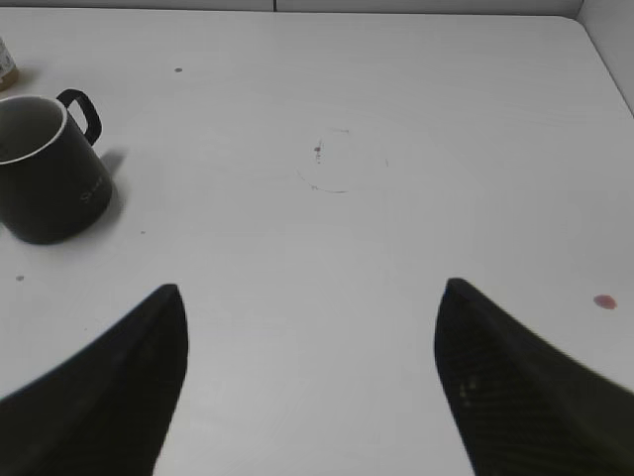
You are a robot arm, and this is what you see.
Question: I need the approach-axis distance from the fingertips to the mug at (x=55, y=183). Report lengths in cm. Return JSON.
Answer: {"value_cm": 24.5}

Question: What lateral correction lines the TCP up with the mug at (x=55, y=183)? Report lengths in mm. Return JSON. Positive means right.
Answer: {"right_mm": -186}

